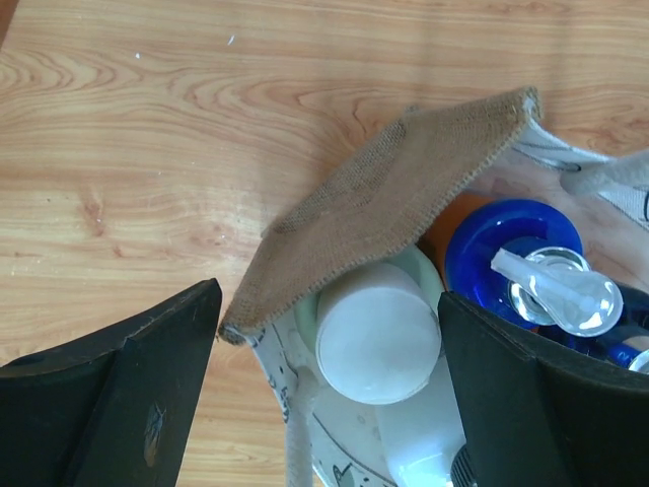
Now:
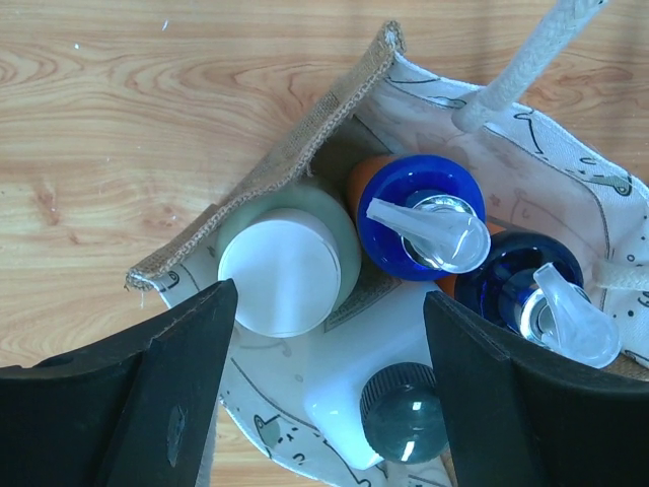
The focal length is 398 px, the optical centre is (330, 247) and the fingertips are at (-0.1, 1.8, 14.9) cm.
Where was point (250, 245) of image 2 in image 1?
[356, 311]
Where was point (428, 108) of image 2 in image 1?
[530, 163]
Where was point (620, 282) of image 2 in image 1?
out of view
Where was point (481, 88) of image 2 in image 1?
[610, 160]
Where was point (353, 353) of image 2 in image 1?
[442, 418]
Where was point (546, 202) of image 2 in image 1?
[624, 258]
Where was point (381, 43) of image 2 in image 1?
[515, 108]
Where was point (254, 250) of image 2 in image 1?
[358, 317]
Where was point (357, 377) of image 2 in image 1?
[447, 442]
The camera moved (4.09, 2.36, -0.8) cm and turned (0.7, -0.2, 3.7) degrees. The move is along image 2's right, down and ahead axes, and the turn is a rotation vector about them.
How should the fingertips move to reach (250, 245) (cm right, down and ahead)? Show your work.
Same point in image 1: (356, 311)
Lens distortion: small
With the camera's turn undone = (356, 311) rotated by (-0.7, 0.2, -3.7) degrees = (362, 314)
Disparity in x = 362 − 250 = 112 px
Pixels from centre = 362 − 330 = 32 px
Depth = (focal length × move right − pixels from centre × move ahead) / disparity = (398 × 4.09 − 32 × (-0.8)) / 112 = (1627.82 − (-25.6)) / 112 = 1653.42 / 112 = 14.8 cm
Right of the camera = (x − centre x) × depth / focal length = (250 − 330) × 14.8 / 398 = -3.0 cm
Down from the camera = (y − centre y) × depth / focal length = (245 − 247) × 14.8 / 398 = -0.1 cm
Offset = (right, down, depth) − fingertips = (-3.0, -0.1, 14.8) − (-0.1, 1.8, 14.9) = (-2.9, -1.9, -0.1) cm
Between the fingers? maybe
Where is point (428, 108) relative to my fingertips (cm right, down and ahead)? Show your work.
Same point in image 1: (530, 163)
Lens distortion: small
With the camera's turn undone = (530, 163) rotated by (-0.7, 0.2, -3.7) degrees = (526, 155)
Disparity in x = 526 − 428 = 98 px
Pixels from centre = 526 − 330 = 196 px
Depth = (focal length × move right − pixels from centre × move ahead) / disparity = (398 × 4.09 − 196 × (-0.8)) / 98 = (1627.82 − (-156.8)) / 98 = 1784.62 / 98 = 18.2 cm
Right of the camera = (x − centre x) × depth / focal length = (428 − 330) × 18.2 / 398 = 4.5 cm
Down from the camera = (y − centre y) × depth / focal length = (108 − 247) × 18.2 / 398 = -6.4 cm
Offset = (right, down, depth) − fingertips = (4.5, -6.4, 18.2) − (-0.1, 1.8, 14.9) = (4.6, -8.2, 3.3) cm
Between the fingers? no
